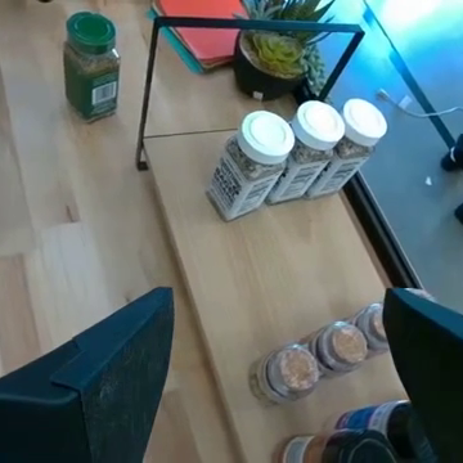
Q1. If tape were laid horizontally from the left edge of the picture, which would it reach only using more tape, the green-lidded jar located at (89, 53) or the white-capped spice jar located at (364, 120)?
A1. The white-capped spice jar

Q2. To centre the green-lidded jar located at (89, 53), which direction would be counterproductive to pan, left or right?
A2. Right

